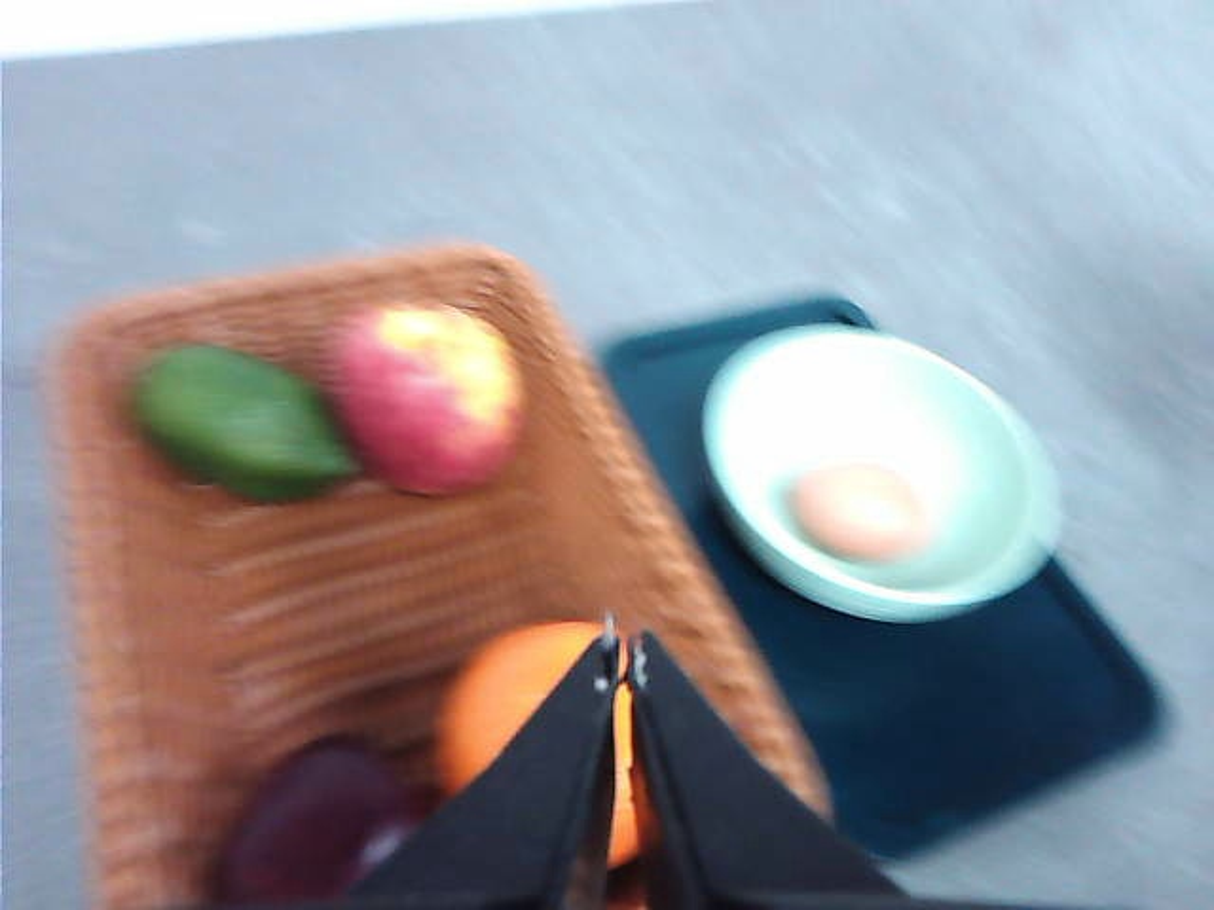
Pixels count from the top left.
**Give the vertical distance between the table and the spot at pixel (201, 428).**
~2.3 inches

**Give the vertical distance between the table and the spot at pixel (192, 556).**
~0.8 inches

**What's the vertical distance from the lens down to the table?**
~13.0 inches

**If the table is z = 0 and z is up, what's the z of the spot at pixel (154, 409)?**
~2.3 inches

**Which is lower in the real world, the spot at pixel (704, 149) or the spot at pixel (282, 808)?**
the spot at pixel (704, 149)

